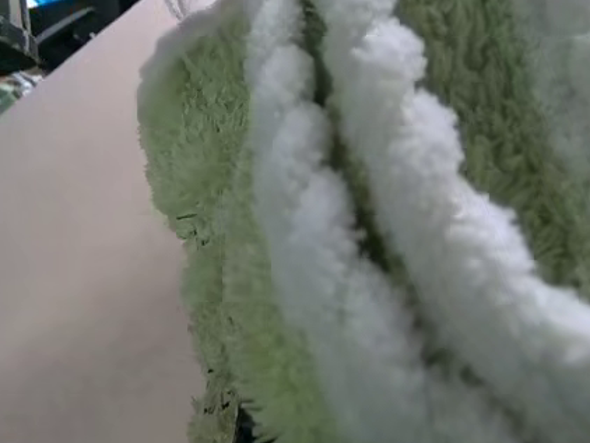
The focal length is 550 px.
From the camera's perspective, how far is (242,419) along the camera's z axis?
0.220 feet

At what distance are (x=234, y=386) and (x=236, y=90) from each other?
0.132 ft

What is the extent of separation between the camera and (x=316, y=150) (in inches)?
2.39

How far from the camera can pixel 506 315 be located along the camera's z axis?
5.1 cm

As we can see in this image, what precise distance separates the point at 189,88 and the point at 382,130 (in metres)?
0.039

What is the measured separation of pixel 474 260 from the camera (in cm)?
5.2

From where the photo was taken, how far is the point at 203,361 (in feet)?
0.278

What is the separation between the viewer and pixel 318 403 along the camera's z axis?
6.2 cm

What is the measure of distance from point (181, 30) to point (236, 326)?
0.152ft

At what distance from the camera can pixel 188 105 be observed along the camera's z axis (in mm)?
84

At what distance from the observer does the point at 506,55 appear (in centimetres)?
6.2

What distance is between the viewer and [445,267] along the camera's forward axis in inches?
2.08

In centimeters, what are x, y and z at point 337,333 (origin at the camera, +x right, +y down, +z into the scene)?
(0.4, 1.1, 5.6)

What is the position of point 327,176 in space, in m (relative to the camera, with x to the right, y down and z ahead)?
(0.004, -0.005, 0.060)

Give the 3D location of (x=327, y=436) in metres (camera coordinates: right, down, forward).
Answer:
(0.004, 0.023, 0.061)

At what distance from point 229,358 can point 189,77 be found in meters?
0.041
